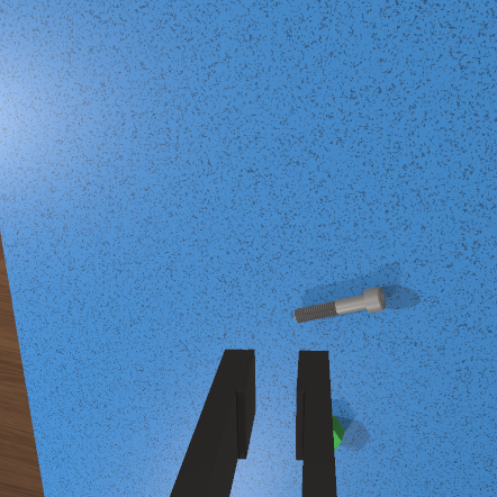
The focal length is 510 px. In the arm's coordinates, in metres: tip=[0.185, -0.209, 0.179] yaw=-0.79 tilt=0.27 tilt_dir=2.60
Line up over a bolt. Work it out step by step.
Bolt: pixel (344, 306)
Where the gripper would land: (353, 255)
Gap right in the image ≈ -0.001 m
Gap up in the image ≈ -0.025 m
Image right, in the arm's axes = (cos(yaw), sin(yaw)) = (cos(-0.79), sin(-0.79)) = (0.704, -0.710)
Image up, in the arm's axes = (-sin(yaw), cos(yaw)) = (0.710, 0.704)
Move = gap right * image right + gap up * image up = -0.001 * (0.704, -0.710) + (-0.025) * (0.710, 0.704) = (-0.018, -0.017) m
Target = tip + move = (0.185, -0.209) + (-0.018, -0.017) = (0.167, -0.226) m
Length of the move = sqrt((-0.018)^2 + (-0.017)^2) = 0.025 m
Lined up to begin with (within 0.02 m)? 0.025 >= 0.02, so no
